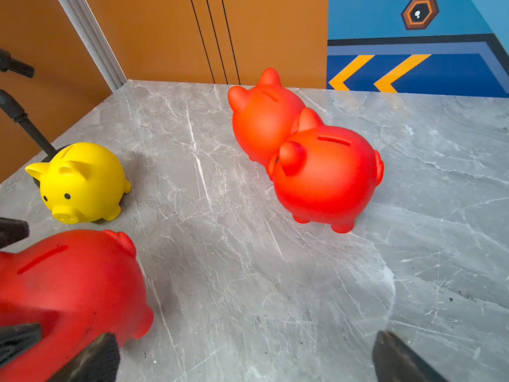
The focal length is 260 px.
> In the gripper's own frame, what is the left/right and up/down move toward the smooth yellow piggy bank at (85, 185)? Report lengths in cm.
You'd move 21.6 centimetres to the left and 5.2 centimetres down.
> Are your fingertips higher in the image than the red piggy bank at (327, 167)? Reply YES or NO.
NO.
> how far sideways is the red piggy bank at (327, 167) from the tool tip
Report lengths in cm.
It comes to 7.8 centimetres to the right.
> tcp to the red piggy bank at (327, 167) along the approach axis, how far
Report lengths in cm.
17.9 centimetres.
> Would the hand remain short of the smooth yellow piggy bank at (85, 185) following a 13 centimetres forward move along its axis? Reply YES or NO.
YES
